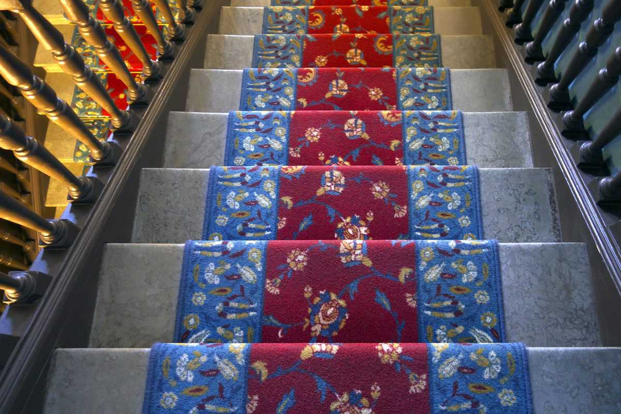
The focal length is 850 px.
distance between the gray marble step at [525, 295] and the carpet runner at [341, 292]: 43 cm
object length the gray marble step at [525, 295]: 116 cm
